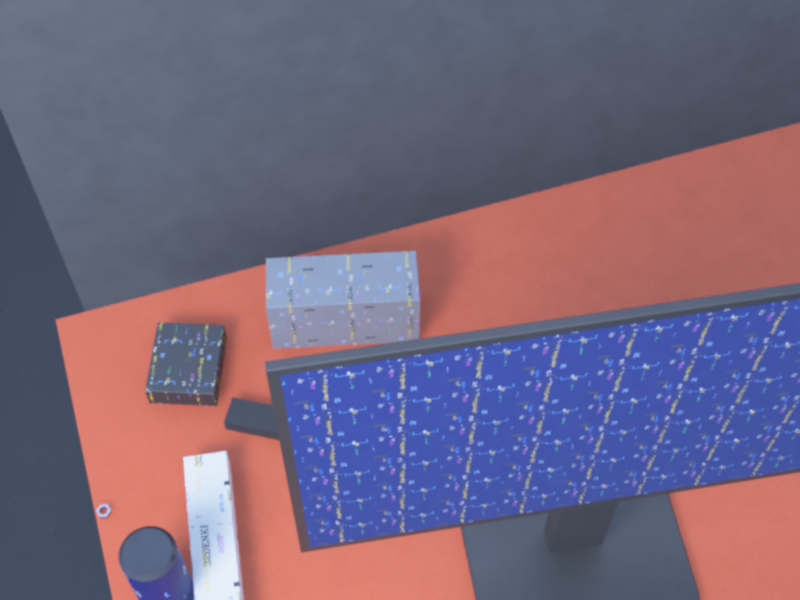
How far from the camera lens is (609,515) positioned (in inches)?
46.10

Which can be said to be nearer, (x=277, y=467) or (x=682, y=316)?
(x=682, y=316)

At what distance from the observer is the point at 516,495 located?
3.484 feet

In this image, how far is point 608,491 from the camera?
109.1 centimetres

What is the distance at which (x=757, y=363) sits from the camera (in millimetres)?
922

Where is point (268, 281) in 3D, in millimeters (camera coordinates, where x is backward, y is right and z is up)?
(-1315, -142, 20)

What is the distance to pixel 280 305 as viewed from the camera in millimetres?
1299

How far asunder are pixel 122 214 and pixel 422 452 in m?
0.936

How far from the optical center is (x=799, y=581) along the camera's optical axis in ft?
4.029

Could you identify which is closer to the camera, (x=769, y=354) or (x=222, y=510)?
(x=769, y=354)

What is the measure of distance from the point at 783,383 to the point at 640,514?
33.8cm

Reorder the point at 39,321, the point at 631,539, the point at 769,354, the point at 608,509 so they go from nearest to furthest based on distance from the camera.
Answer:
the point at 769,354 → the point at 608,509 → the point at 631,539 → the point at 39,321

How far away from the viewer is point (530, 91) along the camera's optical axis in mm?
1820

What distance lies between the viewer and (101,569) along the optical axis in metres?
2.060

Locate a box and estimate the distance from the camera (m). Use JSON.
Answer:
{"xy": [342, 299], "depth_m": 1.303}

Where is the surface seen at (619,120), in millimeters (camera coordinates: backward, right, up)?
(-1953, 351, 287)

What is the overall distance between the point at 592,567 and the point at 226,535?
36.7cm

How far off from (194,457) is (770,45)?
117.2 centimetres
